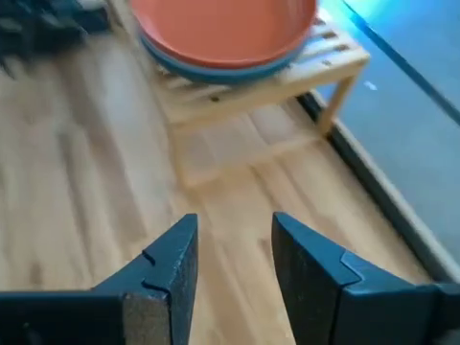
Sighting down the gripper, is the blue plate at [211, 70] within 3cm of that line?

no

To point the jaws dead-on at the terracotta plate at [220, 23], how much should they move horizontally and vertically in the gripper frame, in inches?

0.2in to the right and 3.6in up

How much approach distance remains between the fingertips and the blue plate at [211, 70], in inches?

~8.4in

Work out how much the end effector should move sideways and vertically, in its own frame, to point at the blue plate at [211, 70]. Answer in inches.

0.3in to the left and 1.7in up

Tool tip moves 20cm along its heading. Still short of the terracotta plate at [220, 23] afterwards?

yes

